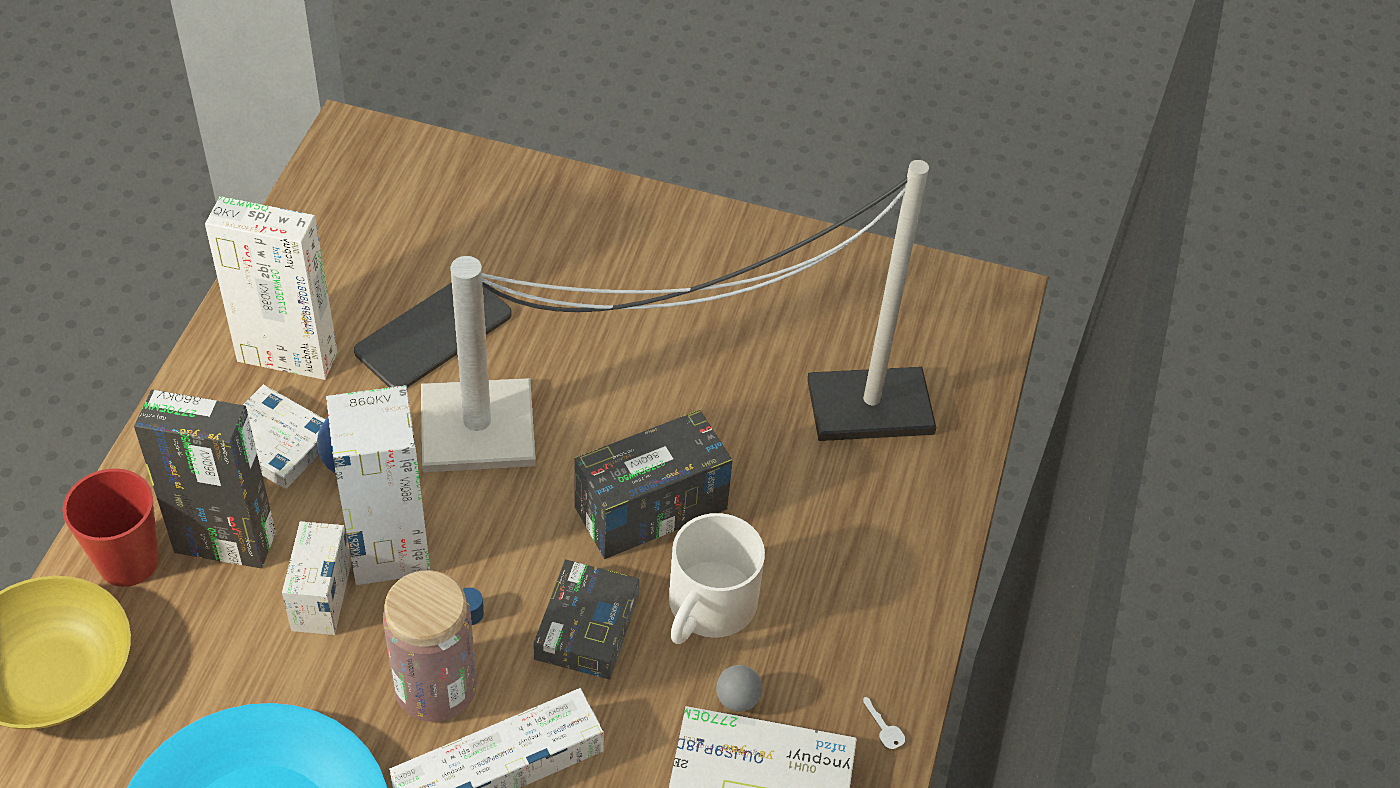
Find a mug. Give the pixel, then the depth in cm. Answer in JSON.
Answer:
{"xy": [714, 564], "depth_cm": 168.3}

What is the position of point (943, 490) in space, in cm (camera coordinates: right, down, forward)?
(23.3, 9.2, 175.2)

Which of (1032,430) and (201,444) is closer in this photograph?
(201,444)

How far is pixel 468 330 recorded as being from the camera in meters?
1.632

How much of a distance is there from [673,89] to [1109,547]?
2.136 m

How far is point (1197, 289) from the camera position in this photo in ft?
9.852

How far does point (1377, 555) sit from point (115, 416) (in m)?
1.879

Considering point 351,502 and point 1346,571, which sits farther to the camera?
point 1346,571

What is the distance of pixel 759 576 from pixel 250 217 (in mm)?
561

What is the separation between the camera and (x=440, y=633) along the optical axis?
146.8 centimetres

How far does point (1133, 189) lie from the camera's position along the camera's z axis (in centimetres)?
179.9

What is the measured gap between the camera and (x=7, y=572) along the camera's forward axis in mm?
2558

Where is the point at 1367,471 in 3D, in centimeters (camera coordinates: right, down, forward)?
(101.6, 11.8, 278.9)

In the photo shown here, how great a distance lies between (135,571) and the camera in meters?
1.624

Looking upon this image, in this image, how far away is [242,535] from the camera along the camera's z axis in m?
1.620

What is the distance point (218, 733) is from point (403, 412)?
1.021 feet

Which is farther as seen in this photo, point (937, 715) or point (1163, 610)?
point (1163, 610)

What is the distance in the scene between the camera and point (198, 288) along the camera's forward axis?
2.895 m
